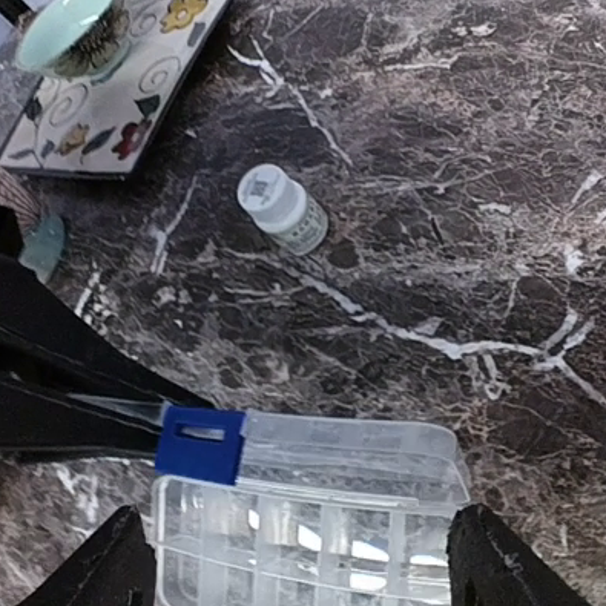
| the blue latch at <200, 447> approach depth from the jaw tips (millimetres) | 34 |
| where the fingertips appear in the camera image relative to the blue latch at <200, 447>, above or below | below |
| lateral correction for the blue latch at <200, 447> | left |
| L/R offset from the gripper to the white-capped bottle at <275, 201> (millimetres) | left by 12 |
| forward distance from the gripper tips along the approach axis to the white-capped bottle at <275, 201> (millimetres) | 165 |
